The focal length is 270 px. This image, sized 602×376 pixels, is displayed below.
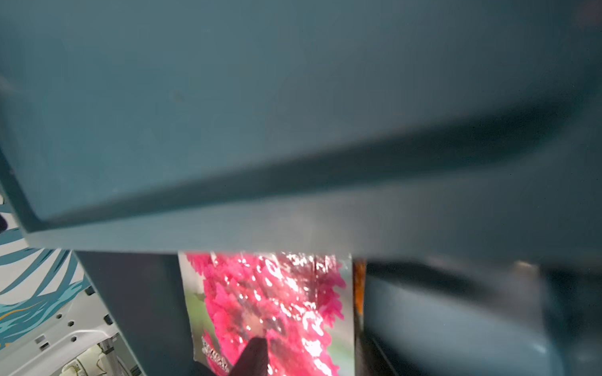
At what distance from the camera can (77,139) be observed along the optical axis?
2.50 inches

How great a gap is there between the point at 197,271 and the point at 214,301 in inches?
0.61

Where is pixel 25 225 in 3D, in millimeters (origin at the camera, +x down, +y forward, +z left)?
(12, 90, 89)

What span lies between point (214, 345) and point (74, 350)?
34.7 centimetres

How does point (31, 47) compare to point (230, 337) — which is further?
point (230, 337)

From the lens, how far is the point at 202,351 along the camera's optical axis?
0.142 metres

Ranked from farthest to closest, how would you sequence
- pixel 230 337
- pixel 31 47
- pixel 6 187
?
pixel 230 337 > pixel 6 187 > pixel 31 47

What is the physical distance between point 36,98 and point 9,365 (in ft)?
1.386

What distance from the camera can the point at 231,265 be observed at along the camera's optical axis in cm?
11.4

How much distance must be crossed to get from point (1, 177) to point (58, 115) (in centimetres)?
4.3

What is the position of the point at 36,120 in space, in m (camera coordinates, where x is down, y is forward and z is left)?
(-0.016, 0.070, 0.067)

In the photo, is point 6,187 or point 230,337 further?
point 230,337

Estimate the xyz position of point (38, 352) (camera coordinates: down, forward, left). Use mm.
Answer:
(186, 328, 317)

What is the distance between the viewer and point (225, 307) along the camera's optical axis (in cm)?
12.4

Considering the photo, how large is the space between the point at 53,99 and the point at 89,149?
1.5cm

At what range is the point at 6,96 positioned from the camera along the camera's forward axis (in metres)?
0.073

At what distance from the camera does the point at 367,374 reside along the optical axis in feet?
0.252

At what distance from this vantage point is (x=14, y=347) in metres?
0.324

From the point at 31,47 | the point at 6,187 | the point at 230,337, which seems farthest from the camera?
the point at 230,337

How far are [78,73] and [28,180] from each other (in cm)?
4.9

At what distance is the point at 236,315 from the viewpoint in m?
0.121

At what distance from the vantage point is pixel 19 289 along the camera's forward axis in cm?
55.9
